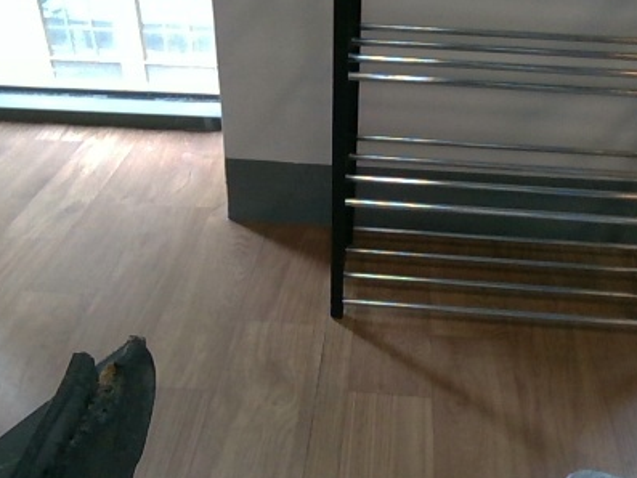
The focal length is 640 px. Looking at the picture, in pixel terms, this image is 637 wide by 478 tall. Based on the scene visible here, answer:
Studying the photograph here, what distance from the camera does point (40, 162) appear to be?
127.8cm

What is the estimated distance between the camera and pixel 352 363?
0.798 metres

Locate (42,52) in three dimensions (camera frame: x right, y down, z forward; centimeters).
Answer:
(-66.2, -45.0, 155.7)

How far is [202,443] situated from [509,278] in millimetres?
489

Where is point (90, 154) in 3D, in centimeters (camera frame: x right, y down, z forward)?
(-45.3, -16.9, 129.7)

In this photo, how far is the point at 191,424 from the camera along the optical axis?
734mm

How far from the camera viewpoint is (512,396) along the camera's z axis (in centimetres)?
75.2

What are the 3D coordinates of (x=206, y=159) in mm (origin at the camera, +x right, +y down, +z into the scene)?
(-217, -155, 1260)

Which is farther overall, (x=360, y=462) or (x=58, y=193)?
(x=58, y=193)

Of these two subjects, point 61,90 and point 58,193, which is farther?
point 61,90

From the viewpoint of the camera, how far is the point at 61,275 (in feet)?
3.179

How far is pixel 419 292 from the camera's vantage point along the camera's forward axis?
908 millimetres

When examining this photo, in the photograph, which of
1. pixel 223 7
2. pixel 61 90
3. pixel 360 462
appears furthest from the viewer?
pixel 61 90

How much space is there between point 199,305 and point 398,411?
0.319 metres

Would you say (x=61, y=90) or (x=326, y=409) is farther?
(x=61, y=90)

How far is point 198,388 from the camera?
0.773 metres

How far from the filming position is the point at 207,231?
1.046 m

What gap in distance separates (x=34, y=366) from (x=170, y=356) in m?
0.168

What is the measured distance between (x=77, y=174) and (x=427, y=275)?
2.318 ft

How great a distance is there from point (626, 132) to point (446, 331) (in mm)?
406

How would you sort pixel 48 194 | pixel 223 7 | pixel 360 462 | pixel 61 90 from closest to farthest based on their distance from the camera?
pixel 360 462, pixel 223 7, pixel 48 194, pixel 61 90

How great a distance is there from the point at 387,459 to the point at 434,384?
121 mm

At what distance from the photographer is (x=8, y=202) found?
3.786ft
